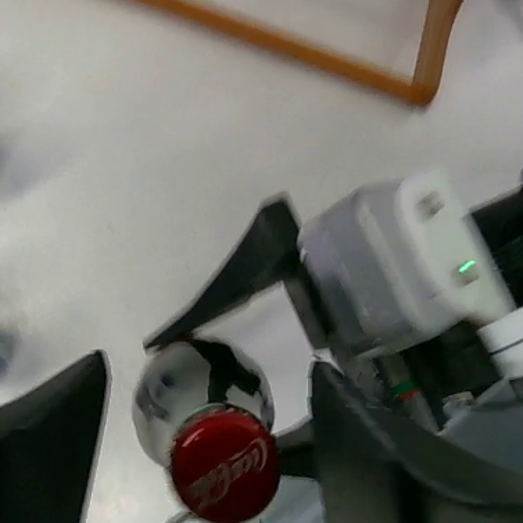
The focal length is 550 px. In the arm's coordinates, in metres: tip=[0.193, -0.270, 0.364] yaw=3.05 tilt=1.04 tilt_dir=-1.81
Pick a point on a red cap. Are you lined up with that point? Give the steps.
Red cap: pixel (224, 455)
Where the gripper would land, going straight down: (176, 373)
Gap right in the picture ≈ 0.005 m
Gap up in the picture ≈ -0.024 m
Picture right, in the arm's axes = (cos(yaw), sin(yaw)) = (cos(3.05), sin(3.05)) = (-0.996, 0.091)
Picture up, in the arm's axes = (-sin(yaw), cos(yaw)) = (-0.091, -0.996)
Move = gap right × picture right + gap up × picture up = 0.005 × (-0.996, 0.091) + (-0.024) × (-0.091, -0.996) = (-0.003, 0.024) m
Goal = tip + move = (0.193, -0.270) + (-0.003, 0.024) = (0.190, -0.246) m
Length of the move = √((-0.003)² + 0.024²) = 0.024 m
Lined up (within 0.02 m)? 0.024 ≥ 0.02, so no
